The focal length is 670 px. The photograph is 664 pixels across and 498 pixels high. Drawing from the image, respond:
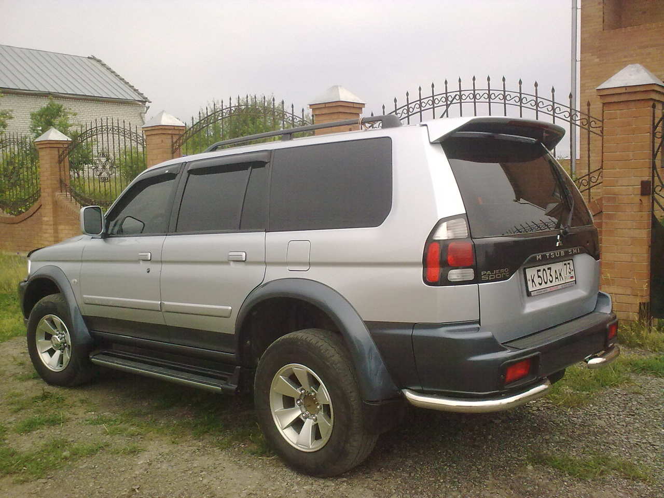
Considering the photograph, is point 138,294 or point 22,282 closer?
point 138,294

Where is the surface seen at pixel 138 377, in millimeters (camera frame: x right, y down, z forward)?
(-1664, 1110, 5785)

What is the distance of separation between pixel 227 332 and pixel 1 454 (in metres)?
1.54

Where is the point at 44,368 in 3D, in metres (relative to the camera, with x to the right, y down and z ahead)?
(-2.36, 0.98, 5.51)

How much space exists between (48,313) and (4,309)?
160 inches

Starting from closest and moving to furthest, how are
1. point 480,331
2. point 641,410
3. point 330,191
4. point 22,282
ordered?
1. point 480,331
2. point 330,191
3. point 641,410
4. point 22,282

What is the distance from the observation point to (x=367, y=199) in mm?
3488

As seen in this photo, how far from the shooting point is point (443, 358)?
10.3 ft

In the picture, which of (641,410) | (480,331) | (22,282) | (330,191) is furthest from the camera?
(22,282)

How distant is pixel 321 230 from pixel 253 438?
149 cm

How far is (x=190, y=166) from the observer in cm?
462

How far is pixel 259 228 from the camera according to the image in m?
3.99

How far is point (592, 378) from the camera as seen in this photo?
5137 mm

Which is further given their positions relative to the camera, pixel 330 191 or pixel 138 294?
pixel 138 294

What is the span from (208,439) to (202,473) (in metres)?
0.54

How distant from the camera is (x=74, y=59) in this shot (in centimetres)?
3978

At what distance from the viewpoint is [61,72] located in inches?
1465

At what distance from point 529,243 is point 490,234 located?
28cm

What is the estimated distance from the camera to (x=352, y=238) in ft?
11.3

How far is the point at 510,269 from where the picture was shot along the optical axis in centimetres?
328

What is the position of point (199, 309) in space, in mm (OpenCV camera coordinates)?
(-834, 380, 4227)

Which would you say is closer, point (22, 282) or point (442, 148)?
point (442, 148)

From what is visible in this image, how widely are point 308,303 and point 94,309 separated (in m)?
2.19
